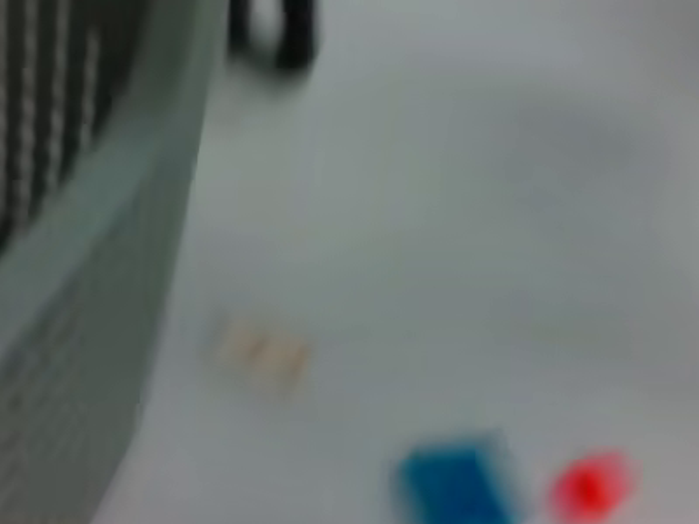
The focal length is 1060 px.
Am I right that the small red block at (588,489) is wider than 1 centimeter? Answer yes or no.
Answer: yes
